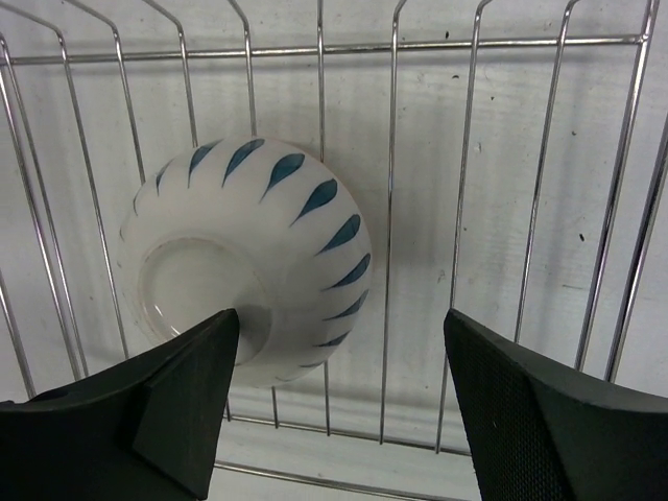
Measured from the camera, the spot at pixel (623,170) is 0.177 m away.
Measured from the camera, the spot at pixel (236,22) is 0.191 m away.
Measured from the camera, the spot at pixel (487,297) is 0.208 m away.
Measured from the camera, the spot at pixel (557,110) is 0.175 m away.
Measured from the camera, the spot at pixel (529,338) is 0.210 m away.
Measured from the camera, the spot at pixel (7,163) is 0.244 m away.
